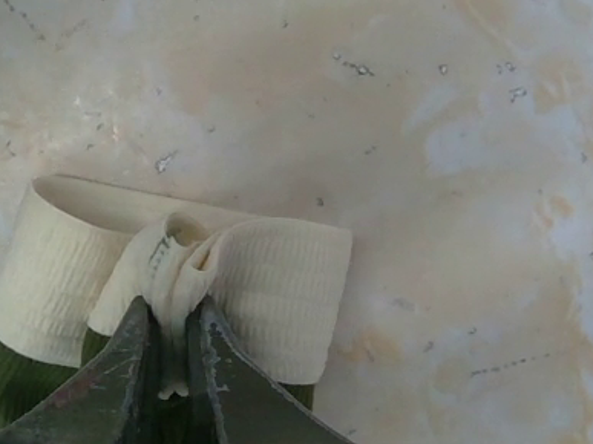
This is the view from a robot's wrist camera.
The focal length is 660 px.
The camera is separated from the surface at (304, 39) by sixteen centimetres.
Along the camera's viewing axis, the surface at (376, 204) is seventeen centimetres out.
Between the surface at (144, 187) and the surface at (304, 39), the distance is five centimetres.
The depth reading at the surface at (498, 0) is seventeen centimetres.
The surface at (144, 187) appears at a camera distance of sixteen centimetres.
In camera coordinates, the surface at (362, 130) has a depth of seventeen centimetres.
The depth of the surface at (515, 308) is eighteen centimetres.
